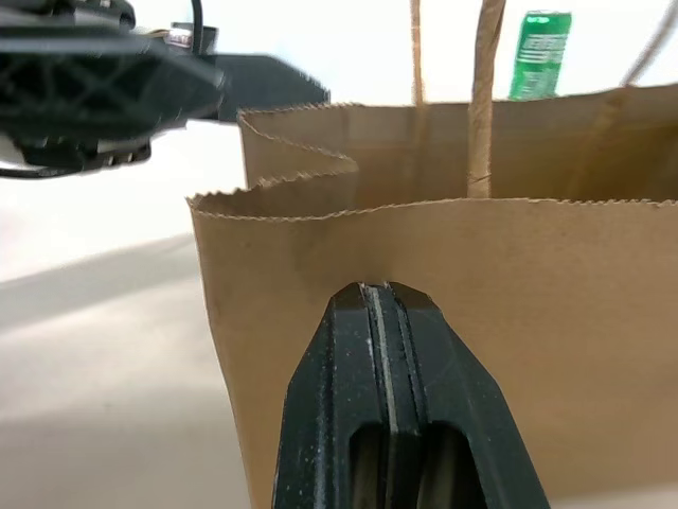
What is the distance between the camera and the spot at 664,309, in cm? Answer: Roughly 11.3 centimetres.
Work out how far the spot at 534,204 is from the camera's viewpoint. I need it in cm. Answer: Roughly 9.8 centimetres.
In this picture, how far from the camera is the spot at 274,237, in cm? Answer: Roughly 9.8 centimetres.
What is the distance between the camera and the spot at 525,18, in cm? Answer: Roughly 46.8 centimetres.
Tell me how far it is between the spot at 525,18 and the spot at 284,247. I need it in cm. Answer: Roughly 51.1 centimetres.
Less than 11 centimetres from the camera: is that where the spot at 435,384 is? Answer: Yes.
